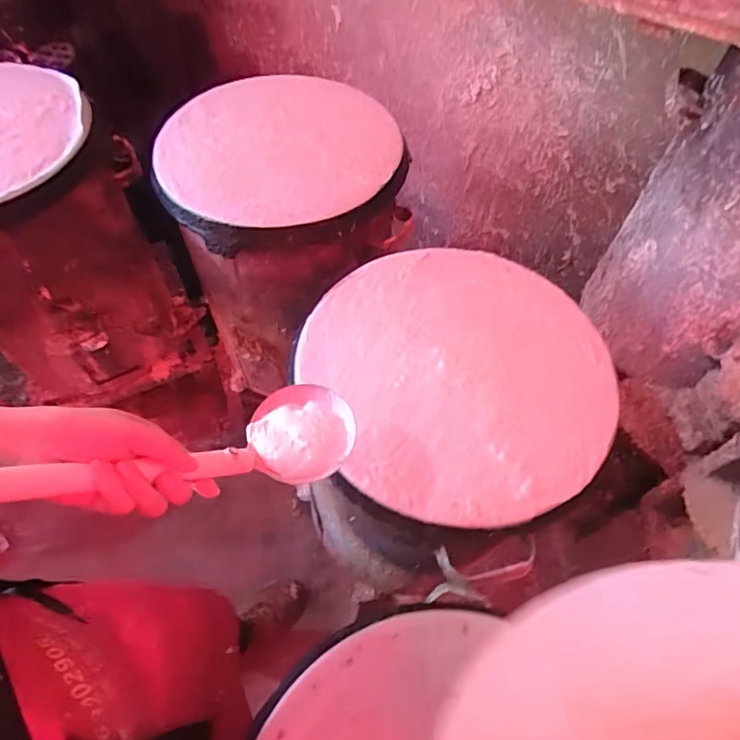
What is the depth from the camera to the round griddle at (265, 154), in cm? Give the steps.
Edge pixels: (151, 162), (409, 162)
True size across the line of sight ≈ 40.0 cm
Apparent size = 409 - 151 = 258 px
Focal length ≈ 520 px
Distance = focal length × true size / apparent size = 520 × 40.0 / 258 = 80.6 cm
